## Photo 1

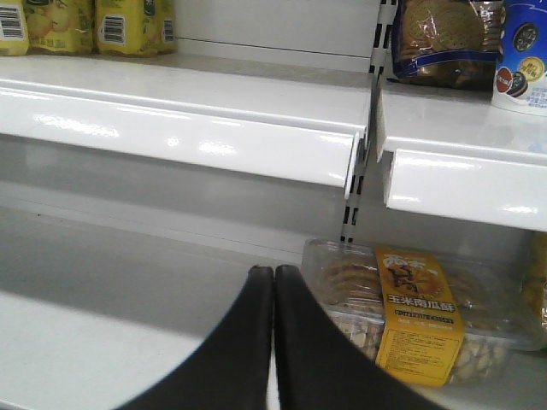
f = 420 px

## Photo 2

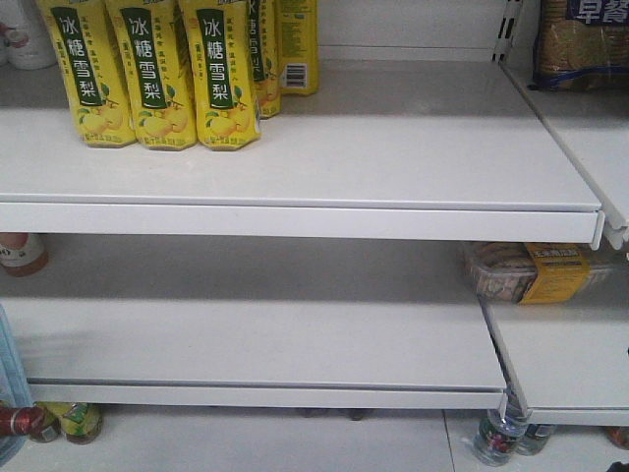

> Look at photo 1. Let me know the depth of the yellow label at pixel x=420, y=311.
around 41.8 cm
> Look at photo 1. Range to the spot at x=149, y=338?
around 49.3 cm
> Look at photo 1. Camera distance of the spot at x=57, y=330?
around 49.7 cm
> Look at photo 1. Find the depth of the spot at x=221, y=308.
around 55.3 cm
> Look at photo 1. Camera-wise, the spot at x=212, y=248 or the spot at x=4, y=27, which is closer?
the spot at x=4, y=27
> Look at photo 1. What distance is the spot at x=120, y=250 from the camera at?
around 67.2 cm
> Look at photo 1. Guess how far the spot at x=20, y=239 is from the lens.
around 68.1 cm
